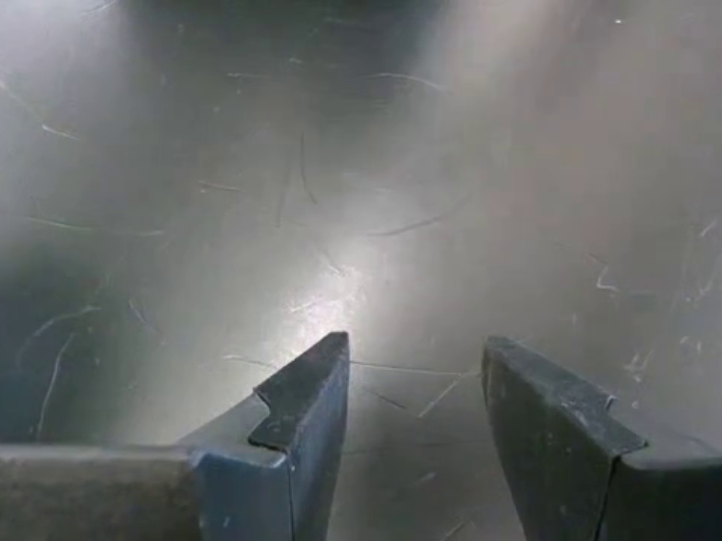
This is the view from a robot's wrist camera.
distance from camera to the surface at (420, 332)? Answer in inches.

Approx. 6.7 in

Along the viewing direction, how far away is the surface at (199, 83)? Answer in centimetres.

Approx. 20.6 cm

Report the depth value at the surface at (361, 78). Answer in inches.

Approx. 8.0 in

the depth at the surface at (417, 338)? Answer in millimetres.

Approx. 169 mm

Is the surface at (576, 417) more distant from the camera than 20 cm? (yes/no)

No

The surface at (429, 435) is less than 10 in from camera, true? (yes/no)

Yes

